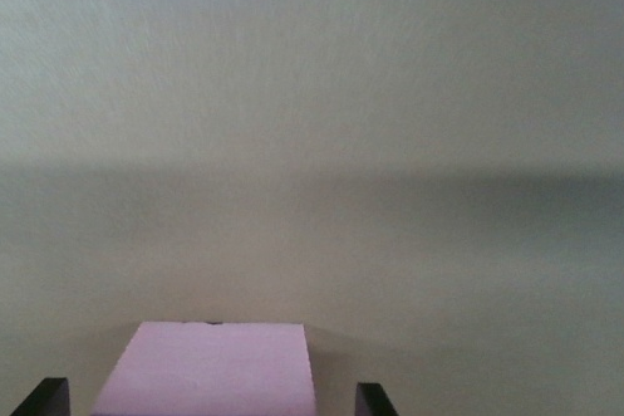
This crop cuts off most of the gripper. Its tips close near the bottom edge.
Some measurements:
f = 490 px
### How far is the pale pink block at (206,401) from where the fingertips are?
approx. 39 millimetres

